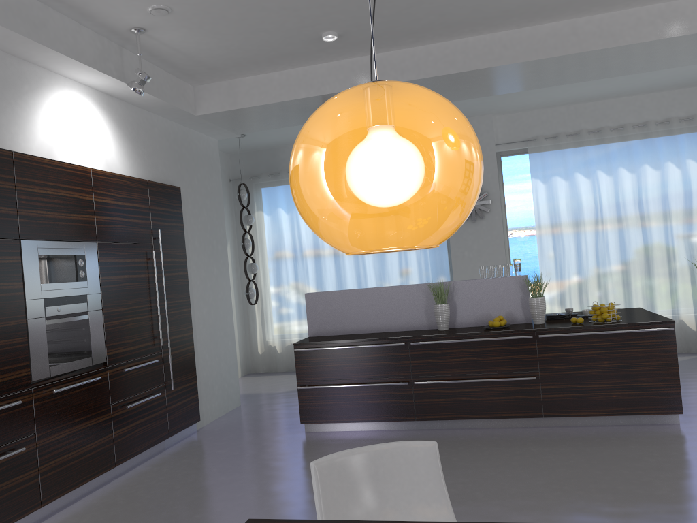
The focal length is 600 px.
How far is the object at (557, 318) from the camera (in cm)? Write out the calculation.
Edges: (546, 318), (571, 317)
True size: about 24.4 cm
Size in the image = sqrt((571 - 546)^2 + (318 - 317)^2) = 25 px
Distance from the camera = focal length * true size / size in the image = 600 * 24.4 / 25 = 585.6 cm
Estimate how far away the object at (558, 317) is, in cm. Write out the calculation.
Edges: (545, 318), (570, 317)
True size: about 23.7 cm
Size in the image = sqrt((570 - 545)^2 + (318 - 317)^2) = 25 px
Distance from the camera = focal length * true size / size in the image = 600 * 23.7 / 25 = 568.8 cm
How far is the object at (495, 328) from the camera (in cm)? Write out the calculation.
Edges: (484, 327), (509, 327)
True size: about 23.0 cm
Size in the image = 509 - 484 = 25 px
Distance from the camera = focal length * true size / size in the image = 600 * 23.0 / 25 = 552.0 cm
